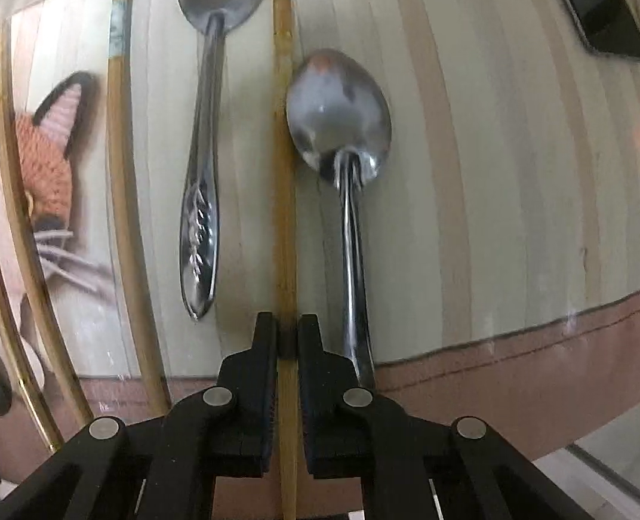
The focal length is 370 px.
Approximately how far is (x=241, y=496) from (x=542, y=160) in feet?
0.67

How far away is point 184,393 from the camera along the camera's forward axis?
0.443 ft

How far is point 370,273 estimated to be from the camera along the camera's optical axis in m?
0.14

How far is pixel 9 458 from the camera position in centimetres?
12.9

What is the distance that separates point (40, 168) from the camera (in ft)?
0.40

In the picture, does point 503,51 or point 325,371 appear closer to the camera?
point 325,371

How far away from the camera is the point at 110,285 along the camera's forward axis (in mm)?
129

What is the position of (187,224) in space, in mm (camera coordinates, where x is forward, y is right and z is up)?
(128, -48, 12)

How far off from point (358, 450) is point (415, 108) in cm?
12.2

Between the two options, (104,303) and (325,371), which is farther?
(104,303)

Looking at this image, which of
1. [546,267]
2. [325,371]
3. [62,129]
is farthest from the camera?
[546,267]

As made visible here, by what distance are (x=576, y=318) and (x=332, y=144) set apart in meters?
0.14

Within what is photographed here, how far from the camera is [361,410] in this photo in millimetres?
76

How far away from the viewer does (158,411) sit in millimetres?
134

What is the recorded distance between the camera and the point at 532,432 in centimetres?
15.3

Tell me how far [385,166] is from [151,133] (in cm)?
9.1

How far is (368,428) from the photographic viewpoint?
0.07 meters

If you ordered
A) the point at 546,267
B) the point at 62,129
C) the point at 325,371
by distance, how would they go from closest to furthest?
1. the point at 325,371
2. the point at 62,129
3. the point at 546,267

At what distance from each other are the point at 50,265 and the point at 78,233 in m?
0.02

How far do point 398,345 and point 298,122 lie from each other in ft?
0.30

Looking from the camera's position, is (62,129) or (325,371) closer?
(325,371)

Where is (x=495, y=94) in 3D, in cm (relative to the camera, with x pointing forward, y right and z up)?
(13.8, 7.9, 7.0)

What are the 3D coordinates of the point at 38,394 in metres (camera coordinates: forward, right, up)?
(0.128, -0.130, -0.068)
